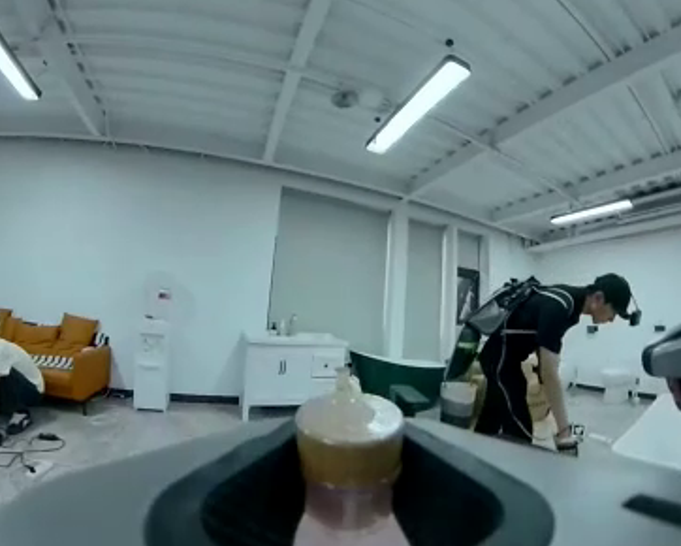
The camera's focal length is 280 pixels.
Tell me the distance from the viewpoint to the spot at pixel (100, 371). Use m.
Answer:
2.071 m
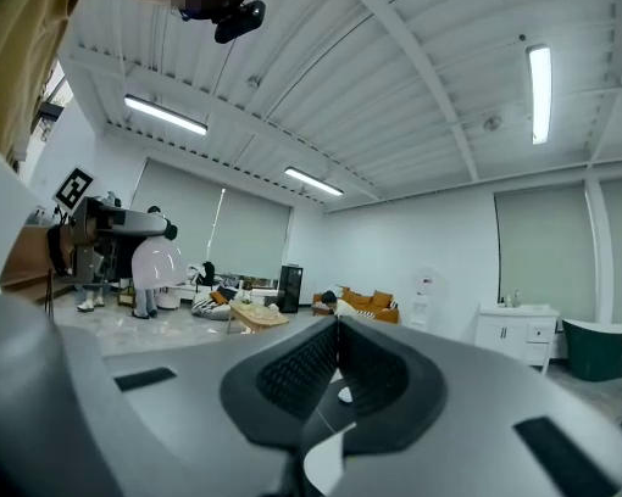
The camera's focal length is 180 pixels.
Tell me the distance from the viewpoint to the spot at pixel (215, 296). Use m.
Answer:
3.265 m
